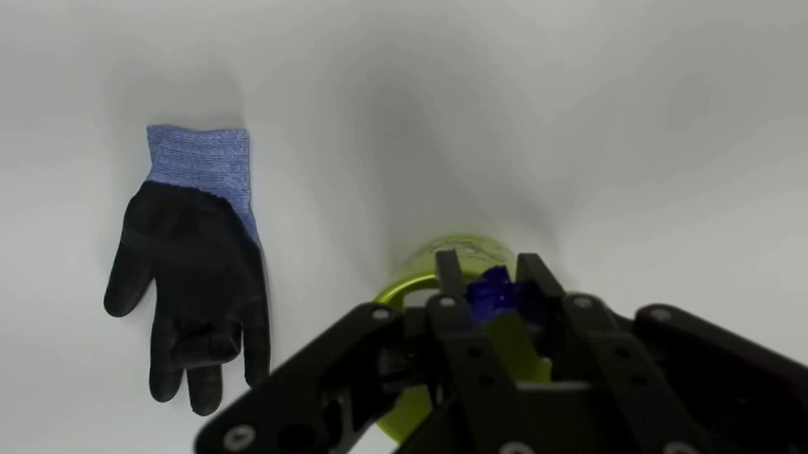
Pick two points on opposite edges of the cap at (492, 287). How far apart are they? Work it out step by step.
Actual span: about 1.7 cm
Edge pixels: (485, 272), (504, 312)
Span in the image = sqrt((504 - 485)^2 + (312 - 272)^2) = 44 px
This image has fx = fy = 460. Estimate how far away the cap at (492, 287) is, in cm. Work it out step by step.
Depth = focal length * actual span / span in the image = 460 * 1.7 / 44 = 17.8 cm
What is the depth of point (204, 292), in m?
0.300
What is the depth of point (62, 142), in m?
0.323
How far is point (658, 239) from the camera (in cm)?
26.2
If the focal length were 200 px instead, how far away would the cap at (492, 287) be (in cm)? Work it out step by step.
Depth = focal length * actual span / span in the image = 200 * 1.7 / 44 = 7.7 cm
